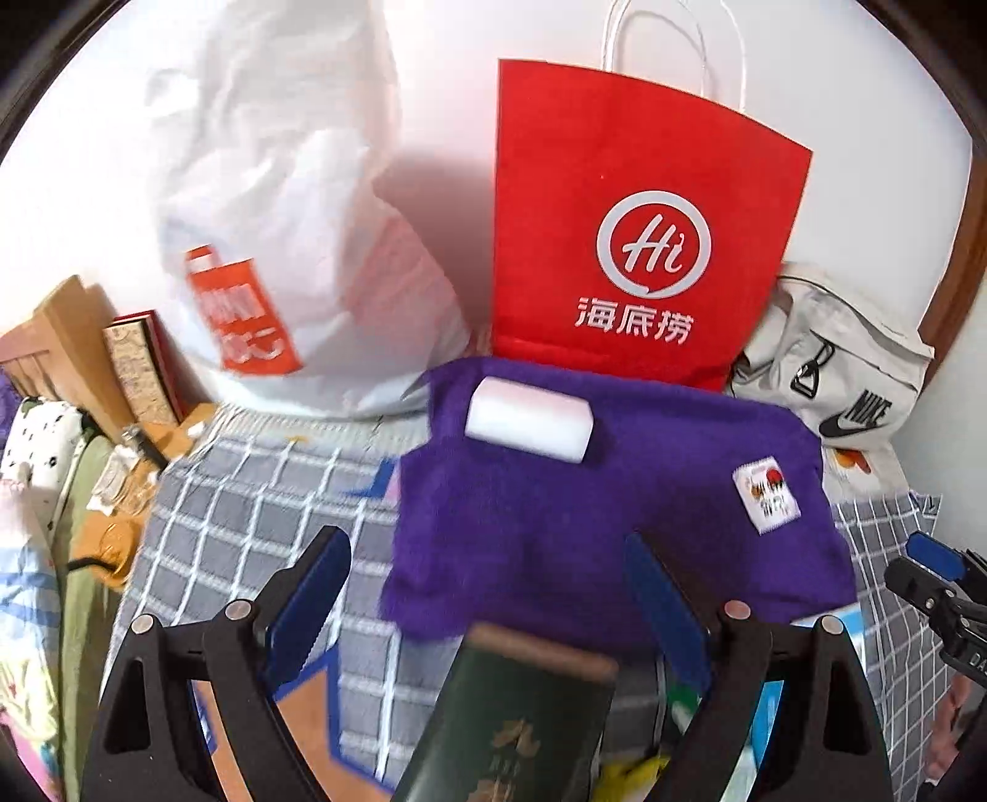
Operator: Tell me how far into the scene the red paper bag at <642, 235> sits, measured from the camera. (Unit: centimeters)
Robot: ~21.9 centimeters
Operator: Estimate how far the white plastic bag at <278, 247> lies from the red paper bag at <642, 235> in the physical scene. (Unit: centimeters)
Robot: ~22.6 centimeters
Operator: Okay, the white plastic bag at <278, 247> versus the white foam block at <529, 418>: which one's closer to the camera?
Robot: The white plastic bag
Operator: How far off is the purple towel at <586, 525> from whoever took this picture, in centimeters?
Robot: ~25.3 centimeters
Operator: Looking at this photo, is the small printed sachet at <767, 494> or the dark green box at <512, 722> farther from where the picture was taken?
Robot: The small printed sachet
